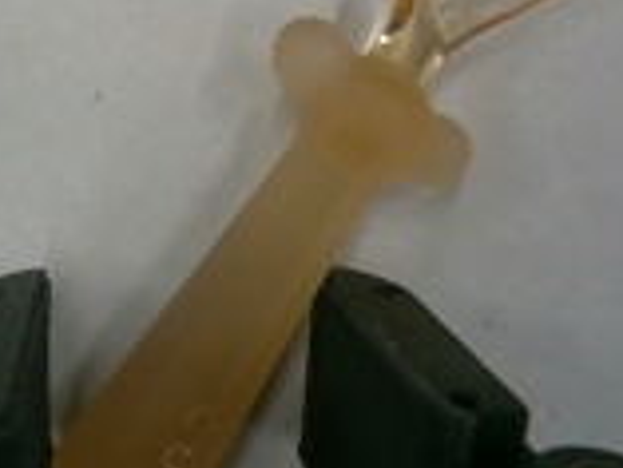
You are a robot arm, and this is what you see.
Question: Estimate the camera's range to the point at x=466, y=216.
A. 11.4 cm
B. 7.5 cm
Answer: A. 11.4 cm

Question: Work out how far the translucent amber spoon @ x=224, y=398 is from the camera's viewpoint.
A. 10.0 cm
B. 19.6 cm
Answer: A. 10.0 cm

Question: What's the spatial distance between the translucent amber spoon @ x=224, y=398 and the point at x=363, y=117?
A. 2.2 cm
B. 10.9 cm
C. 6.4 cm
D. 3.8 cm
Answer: D. 3.8 cm

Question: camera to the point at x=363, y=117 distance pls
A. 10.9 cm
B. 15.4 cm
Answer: A. 10.9 cm

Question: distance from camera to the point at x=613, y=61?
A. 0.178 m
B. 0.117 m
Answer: B. 0.117 m

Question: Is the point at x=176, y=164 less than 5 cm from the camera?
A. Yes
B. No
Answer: B. No

